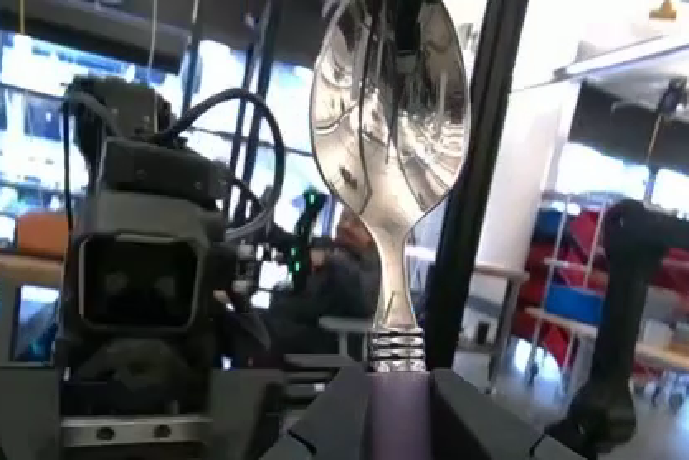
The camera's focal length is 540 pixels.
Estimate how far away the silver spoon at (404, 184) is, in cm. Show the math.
Real size: about 2.7 cm
Opposite edges: (327, 184), (453, 184)
Size in pixels = 453 - 327 = 126 px
Distance = focal length * real size / size in pixels = 540 * 2.7 / 126 = 11.6 cm
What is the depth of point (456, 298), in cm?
60.1
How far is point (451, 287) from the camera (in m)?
0.60
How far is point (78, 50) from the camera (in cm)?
305.7
